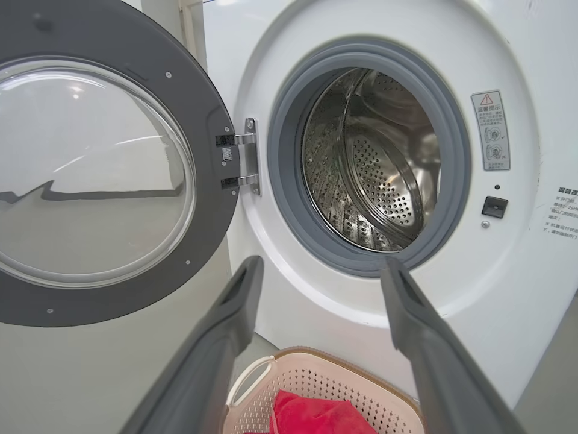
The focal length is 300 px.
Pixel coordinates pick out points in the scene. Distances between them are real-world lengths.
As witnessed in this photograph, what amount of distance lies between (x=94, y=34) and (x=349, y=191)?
0.620 meters

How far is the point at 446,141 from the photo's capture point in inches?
12.91

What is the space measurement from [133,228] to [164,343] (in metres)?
0.424

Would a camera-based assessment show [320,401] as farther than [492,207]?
Yes

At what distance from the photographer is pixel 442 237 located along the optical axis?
35.9 centimetres

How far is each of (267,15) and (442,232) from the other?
1.262ft

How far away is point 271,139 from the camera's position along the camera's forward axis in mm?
525

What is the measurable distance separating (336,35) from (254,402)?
57.6 centimetres

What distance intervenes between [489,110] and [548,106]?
0.054 meters

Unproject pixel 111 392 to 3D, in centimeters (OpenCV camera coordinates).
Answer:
(-38.2, 37.5, 62.0)

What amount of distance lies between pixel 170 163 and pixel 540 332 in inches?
21.06

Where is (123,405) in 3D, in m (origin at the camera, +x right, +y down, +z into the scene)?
(-0.341, 0.385, 0.589)

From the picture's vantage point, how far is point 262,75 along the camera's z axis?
50.0 centimetres

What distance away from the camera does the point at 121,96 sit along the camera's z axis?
41.2 cm

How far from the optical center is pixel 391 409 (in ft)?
1.479

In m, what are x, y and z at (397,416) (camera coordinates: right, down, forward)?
(0.177, 0.327, 0.443)

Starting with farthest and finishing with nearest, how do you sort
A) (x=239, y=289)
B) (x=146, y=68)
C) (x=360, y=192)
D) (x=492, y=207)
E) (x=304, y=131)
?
(x=360, y=192), (x=304, y=131), (x=146, y=68), (x=492, y=207), (x=239, y=289)

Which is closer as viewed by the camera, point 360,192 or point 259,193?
point 259,193

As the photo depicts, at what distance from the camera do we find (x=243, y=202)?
1.989 feet

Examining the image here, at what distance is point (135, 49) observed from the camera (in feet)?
1.355

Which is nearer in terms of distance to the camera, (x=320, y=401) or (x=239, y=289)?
(x=239, y=289)

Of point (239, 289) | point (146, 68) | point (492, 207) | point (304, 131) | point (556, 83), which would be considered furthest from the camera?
point (304, 131)

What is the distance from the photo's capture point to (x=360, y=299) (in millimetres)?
484
